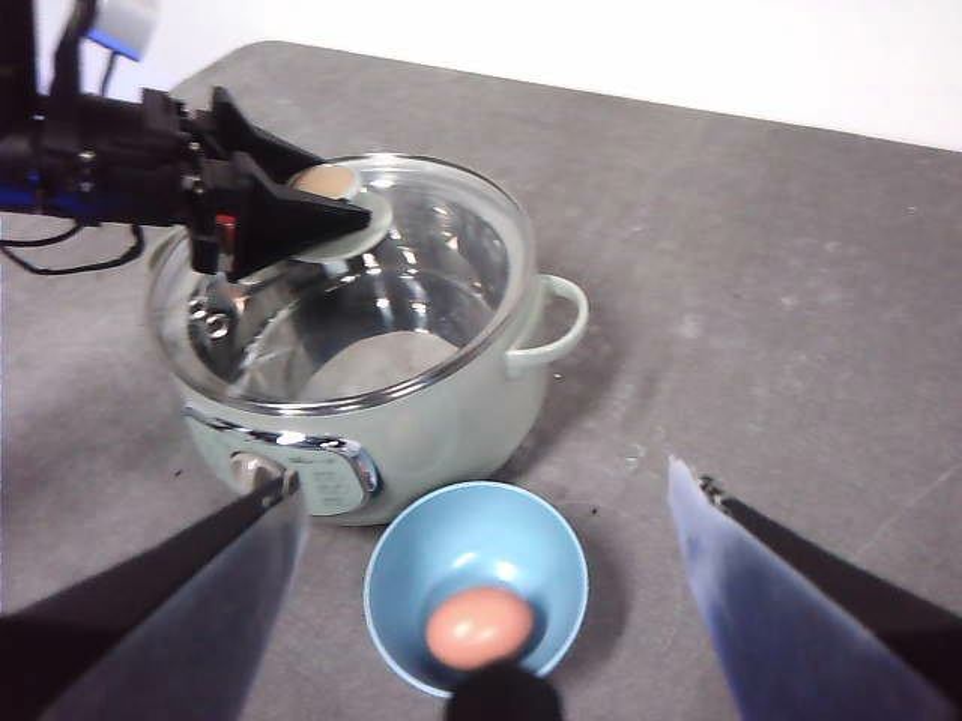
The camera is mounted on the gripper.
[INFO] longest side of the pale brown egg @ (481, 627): 0.060 m.
